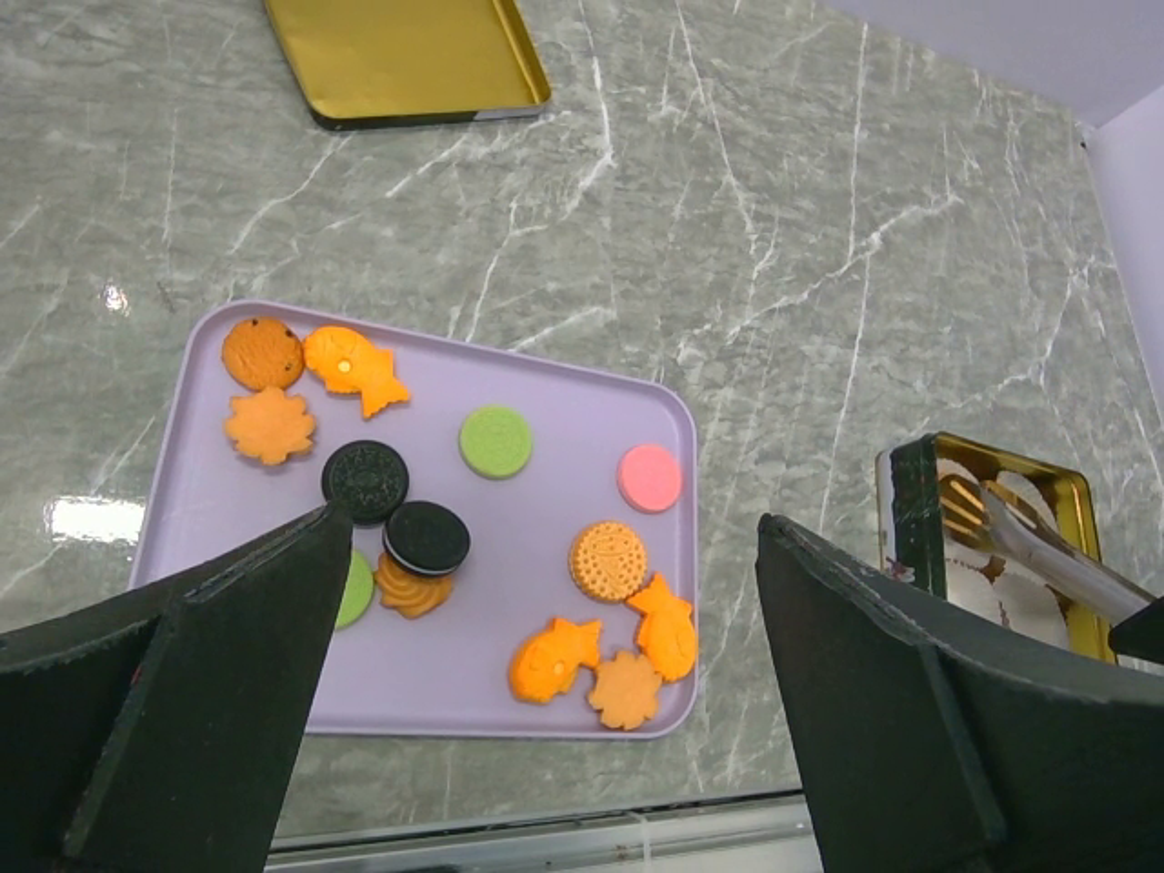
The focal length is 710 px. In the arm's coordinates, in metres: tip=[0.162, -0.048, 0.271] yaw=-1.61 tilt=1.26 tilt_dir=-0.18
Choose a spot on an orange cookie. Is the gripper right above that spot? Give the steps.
Orange cookie: at (260, 350)
Where the gripper would land: (370, 626)
Error right in the picture ≈ -0.076 m
Error up in the picture ≈ 0.142 m
Picture right, in the arm's axes = (cos(yaw), sin(yaw)) = (cos(-1.61), sin(-1.61)) = (-0.039, -0.999)
Picture up, in the arm's axes = (-sin(yaw), cos(yaw)) = (0.999, -0.039)
Move = error right × picture right + error up × picture up = -0.076 × (-0.039, -0.999) + 0.142 × (0.999, -0.039) = (0.145, 0.070) m
Target = tip + move = (0.162, -0.048) + (0.145, 0.070) = (0.307, 0.022) m
Length of the move = √(0.145² + 0.070²) = 0.161 m
Lined up (within 0.02 m)? 0.161 ≥ 0.02, so no
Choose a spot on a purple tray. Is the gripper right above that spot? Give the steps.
Purple tray: at (419, 677)
Where the gripper would land: (370, 626)
Error right in the picture ≈ 0.028 m
Error up in the picture ≈ -0.025 m
Picture right, in the arm's axes = (cos(yaw), sin(yaw)) = (cos(-1.61), sin(-1.61)) = (-0.039, -0.999)
Picture up, in the arm's axes = (-sin(yaw), cos(yaw)) = (0.999, -0.039)
Move = error right × picture right + error up × picture up = 0.028 × (-0.039, -0.999) + (-0.025) × (0.999, -0.039) = (-0.026, -0.027) m
Target = tip + move = (0.162, -0.048) + (-0.026, -0.027) = (0.136, -0.075) m
Length of the move = √((-0.026)² + (-0.027)²) = 0.037 m
Lined up (within 0.02 m)? 0.037 ≥ 0.02, so no
